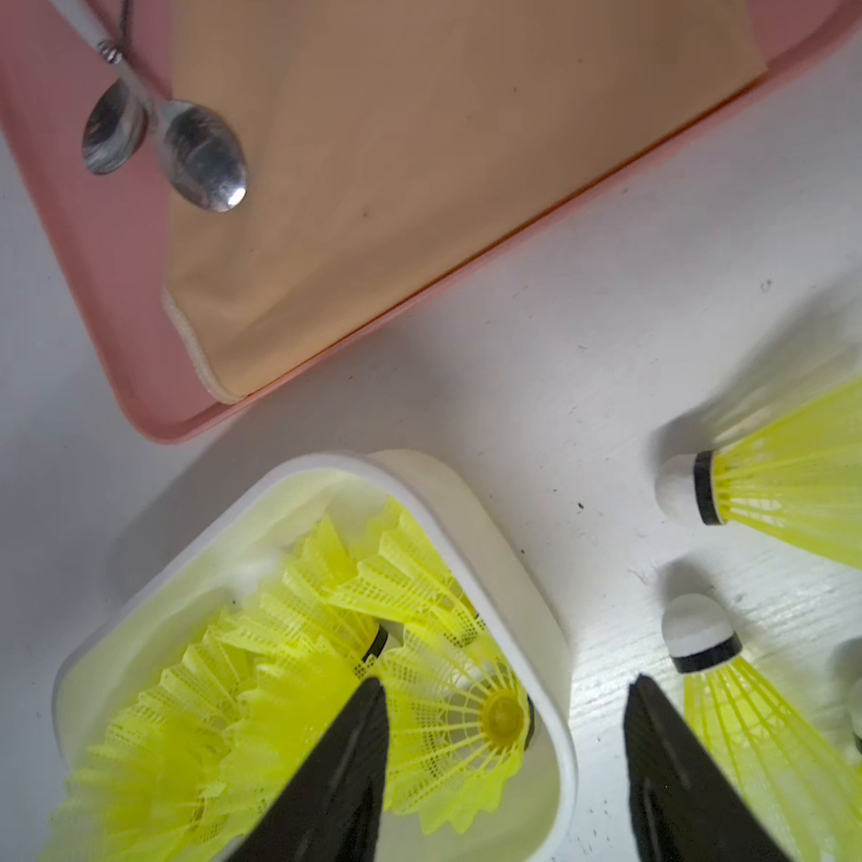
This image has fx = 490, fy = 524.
Input: From fingertips to the pink tray near column 43, row 77, what's the distance?
(a) 0.74 metres (b) 0.38 metres (c) 0.19 metres
Output: b
Input: Figure out the distance from the fingertips to the tan cloth near column 424, row 116.
(a) 0.12 metres (b) 0.34 metres (c) 0.20 metres
Output: c
